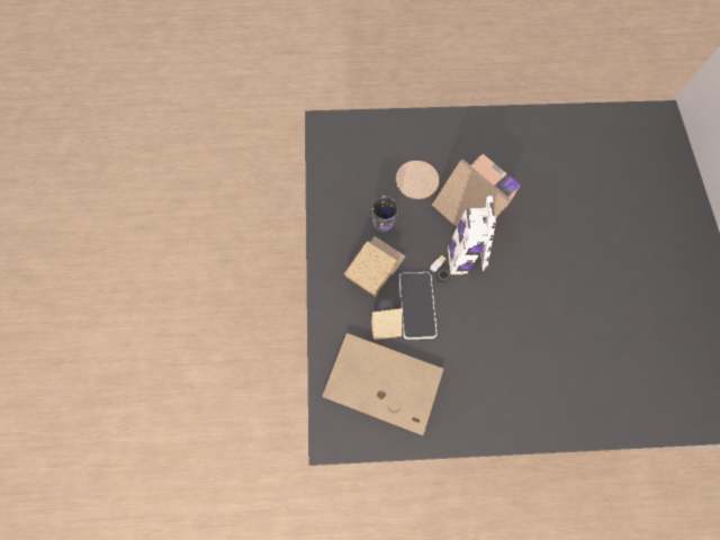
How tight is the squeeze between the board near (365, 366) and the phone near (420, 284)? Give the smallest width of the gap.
3.5 centimeters
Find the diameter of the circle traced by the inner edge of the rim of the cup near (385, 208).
5.2 centimeters
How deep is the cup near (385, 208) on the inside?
7.8 centimeters
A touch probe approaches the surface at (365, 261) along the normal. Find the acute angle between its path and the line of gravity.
11 deg
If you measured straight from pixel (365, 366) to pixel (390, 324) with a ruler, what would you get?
9.8 centimeters
